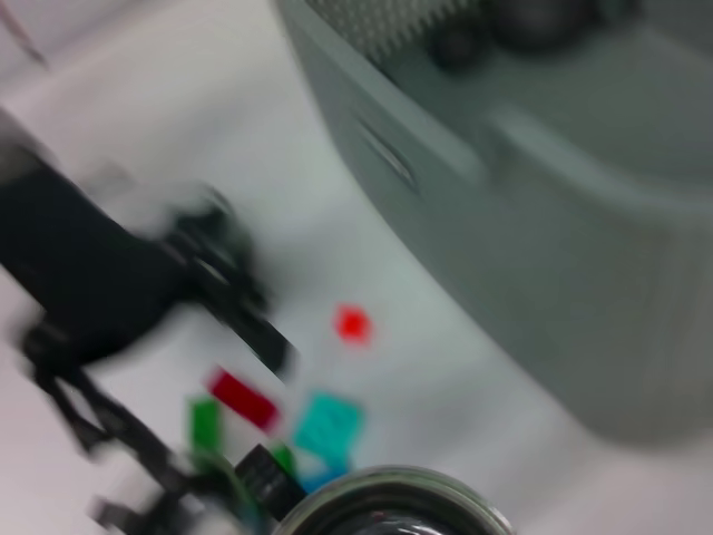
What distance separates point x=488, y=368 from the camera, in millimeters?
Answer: It's 384 mm away.
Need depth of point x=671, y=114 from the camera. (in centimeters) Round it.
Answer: About 45 cm from the camera.
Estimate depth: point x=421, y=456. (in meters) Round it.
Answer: That's 0.37 m.
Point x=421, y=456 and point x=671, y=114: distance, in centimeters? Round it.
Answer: Looks like 28 cm.
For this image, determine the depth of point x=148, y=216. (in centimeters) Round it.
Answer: 52 cm or so.
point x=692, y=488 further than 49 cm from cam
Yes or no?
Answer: no
